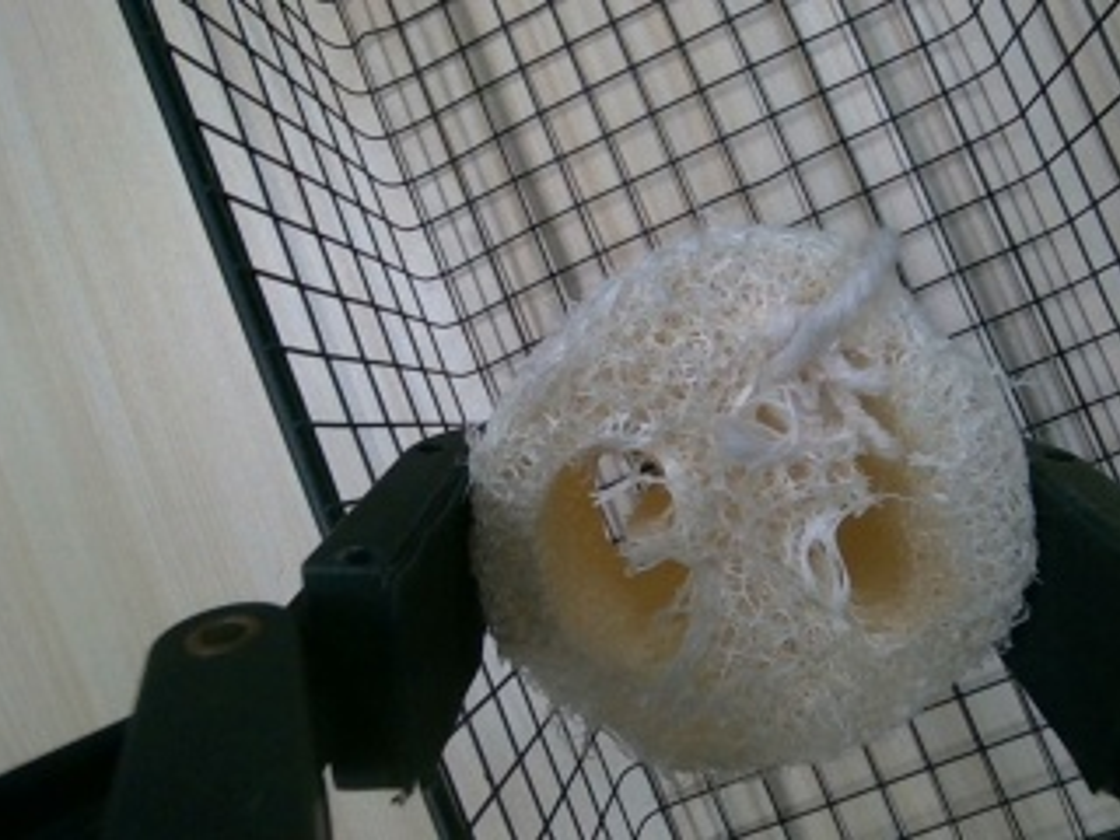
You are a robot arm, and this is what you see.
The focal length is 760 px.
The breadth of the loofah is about 52 mm.
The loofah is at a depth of 69 mm.
